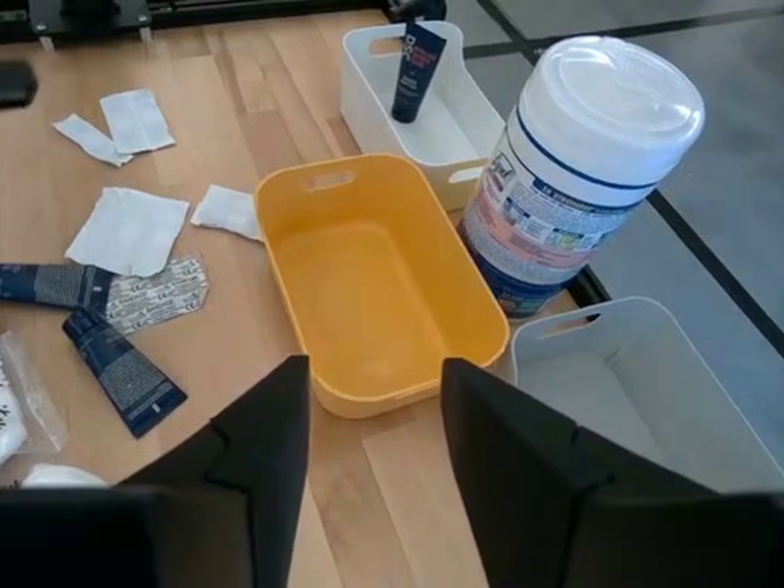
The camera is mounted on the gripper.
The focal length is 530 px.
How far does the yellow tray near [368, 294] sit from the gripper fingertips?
Around 35.6 centimeters.

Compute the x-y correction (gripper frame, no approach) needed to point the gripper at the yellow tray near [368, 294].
2.0 centimeters to the right / 11.1 centimeters down.

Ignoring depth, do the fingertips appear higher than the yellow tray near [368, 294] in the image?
No.

